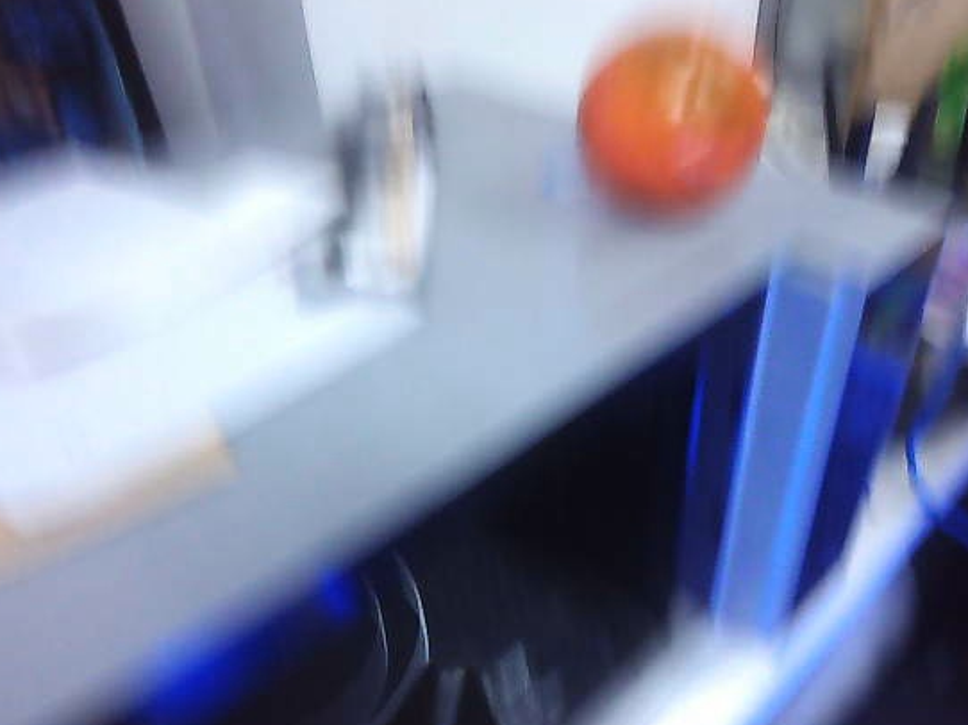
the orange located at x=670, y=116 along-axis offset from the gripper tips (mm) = 241
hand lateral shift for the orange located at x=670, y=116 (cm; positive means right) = 5.9
